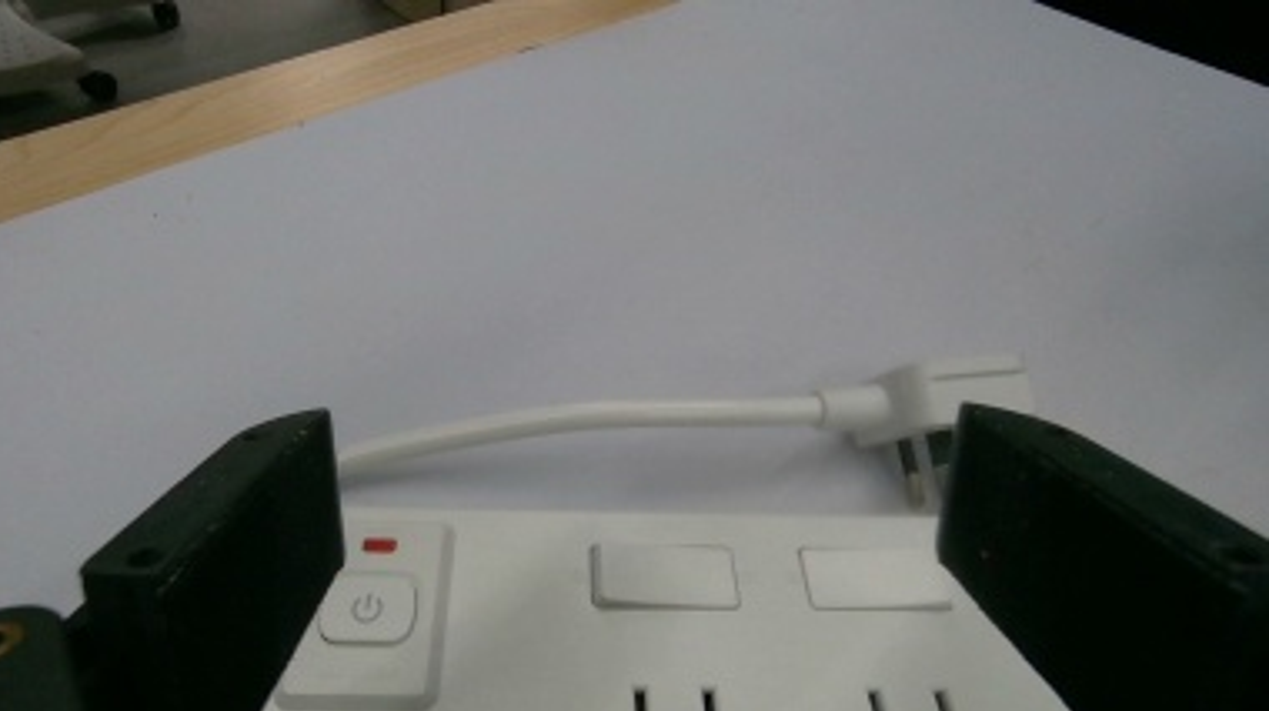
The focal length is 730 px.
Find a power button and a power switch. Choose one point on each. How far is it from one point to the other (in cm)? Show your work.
Power button: pixel (372, 605), depth ~ 13.9 cm
Power switch: pixel (646, 575), depth ~ 14.7 cm
Offset in the image plane ~ 5.3 cm
Depth offset = 14.7 - 13.9 = 0.8 cm
Distance = sqrt(offset in the image plane**2 + depth offset**2) = sqrt(5.3**2 + 0.8**2) = 5.4 cm
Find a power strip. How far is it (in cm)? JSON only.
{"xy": [626, 695], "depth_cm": 13.2}
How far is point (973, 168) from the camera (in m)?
0.298
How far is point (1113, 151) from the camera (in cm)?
31.1
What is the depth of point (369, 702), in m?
0.129
